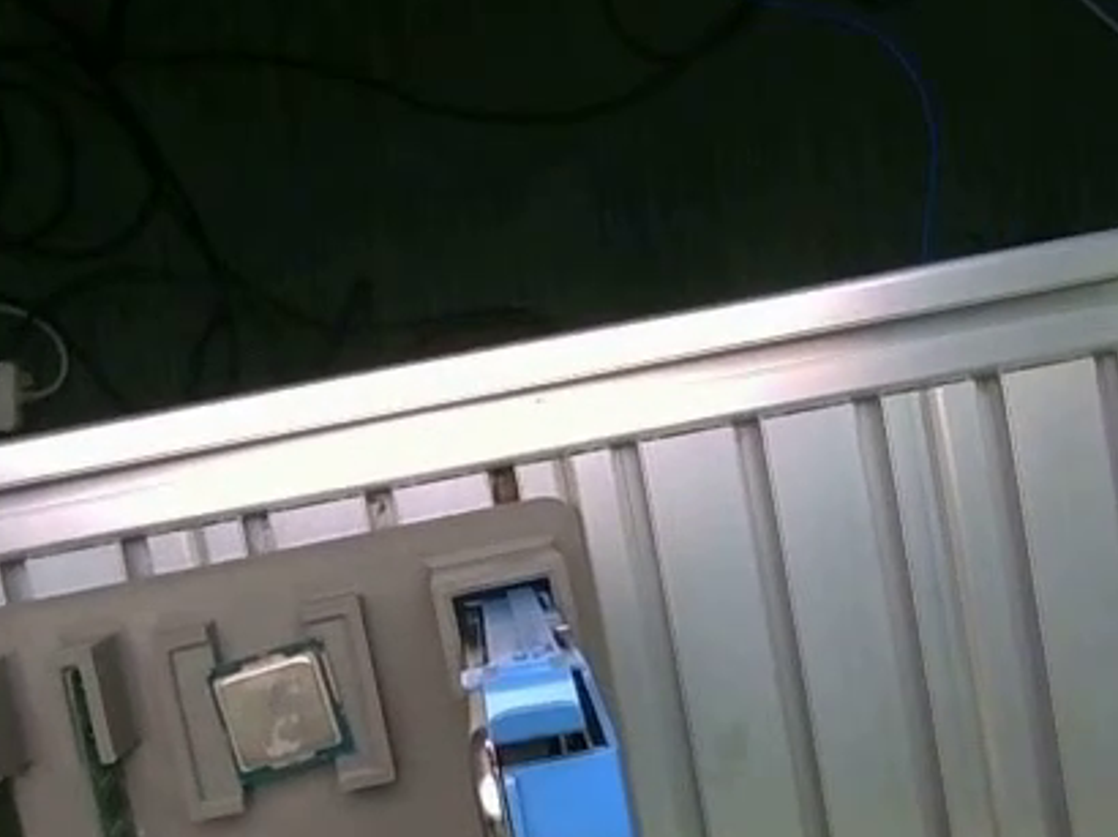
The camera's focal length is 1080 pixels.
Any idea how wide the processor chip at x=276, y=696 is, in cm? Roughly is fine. 3
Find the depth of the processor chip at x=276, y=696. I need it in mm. 326
